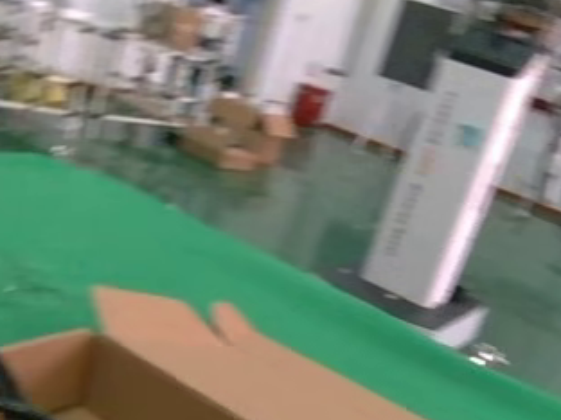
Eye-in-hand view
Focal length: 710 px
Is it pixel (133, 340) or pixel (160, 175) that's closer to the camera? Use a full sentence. In the depth comparison of pixel (133, 340) and pixel (160, 175), the closer one is pixel (133, 340).
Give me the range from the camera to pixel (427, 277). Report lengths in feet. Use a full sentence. From the lens, pixel (427, 277) is about 8.1 ft away.
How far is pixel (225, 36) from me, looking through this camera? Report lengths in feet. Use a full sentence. The distance from the camera to pixel (225, 36) is 18.0 ft.
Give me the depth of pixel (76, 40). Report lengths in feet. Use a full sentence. As far as I can tell, pixel (76, 40) is 16.3 ft from the camera.
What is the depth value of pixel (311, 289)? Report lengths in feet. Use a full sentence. The depth of pixel (311, 289) is 2.6 ft.
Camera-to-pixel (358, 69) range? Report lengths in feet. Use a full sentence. Along the camera's viewing axis, pixel (358, 69) is 22.4 ft out.
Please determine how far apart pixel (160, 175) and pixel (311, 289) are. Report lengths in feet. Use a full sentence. The segment joining pixel (160, 175) and pixel (311, 289) has a length of 12.2 ft.
